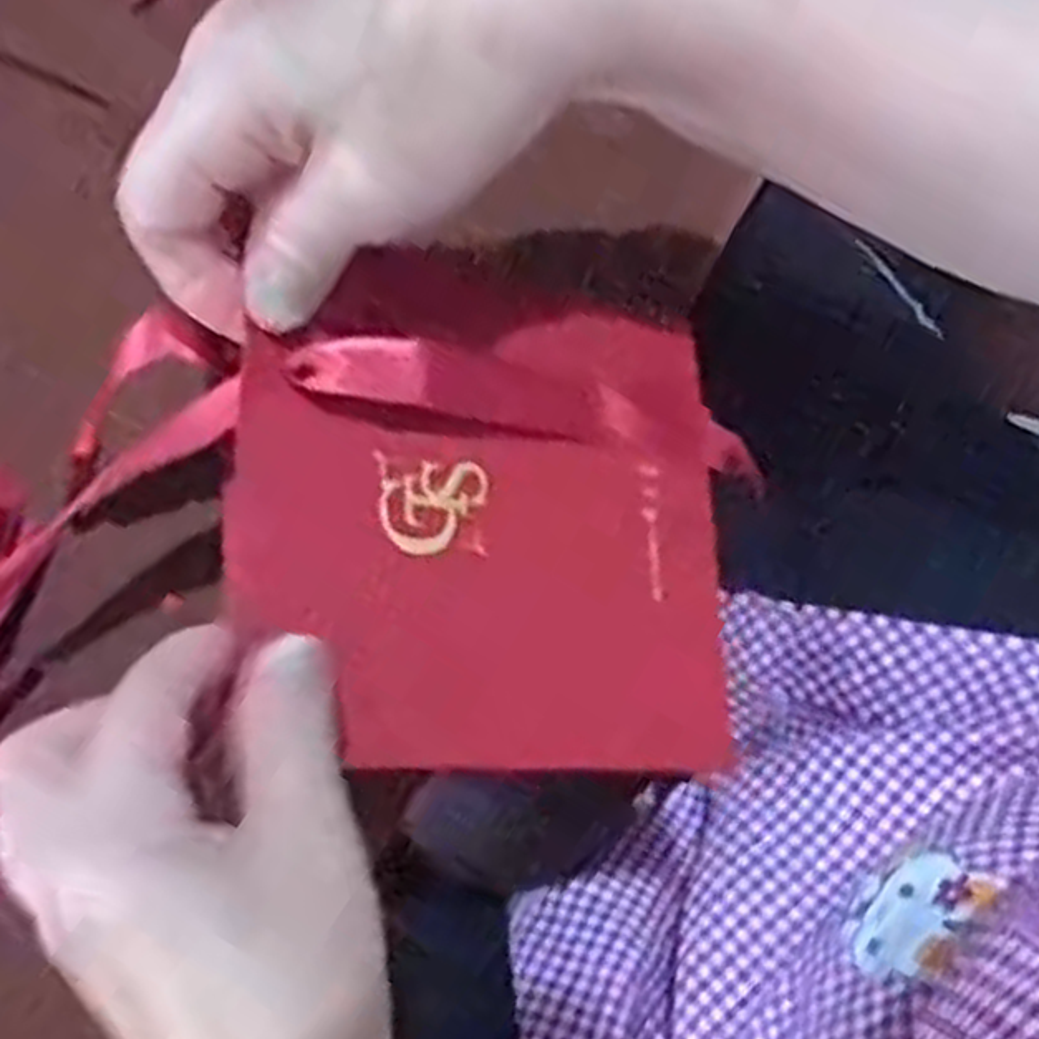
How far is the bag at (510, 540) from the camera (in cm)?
33.4
